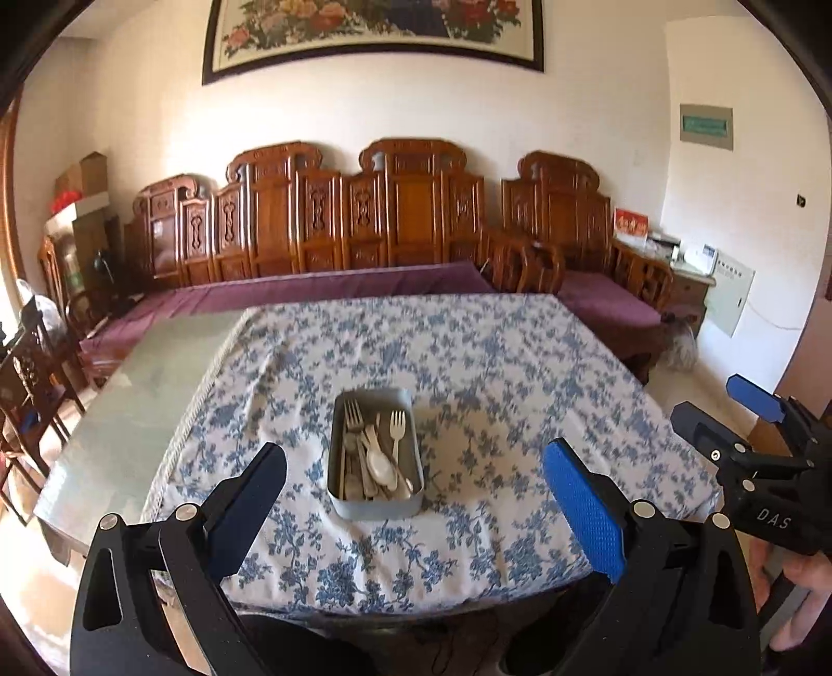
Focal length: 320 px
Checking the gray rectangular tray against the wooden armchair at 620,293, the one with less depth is the gray rectangular tray.
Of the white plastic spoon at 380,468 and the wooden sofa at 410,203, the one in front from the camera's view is the white plastic spoon.
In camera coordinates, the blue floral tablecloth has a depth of 0.631 metres.
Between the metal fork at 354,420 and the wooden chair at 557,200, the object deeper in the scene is the wooden chair.
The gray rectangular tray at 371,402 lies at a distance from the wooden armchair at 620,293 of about 1.390 metres.
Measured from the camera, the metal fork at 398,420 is 0.515 metres away.
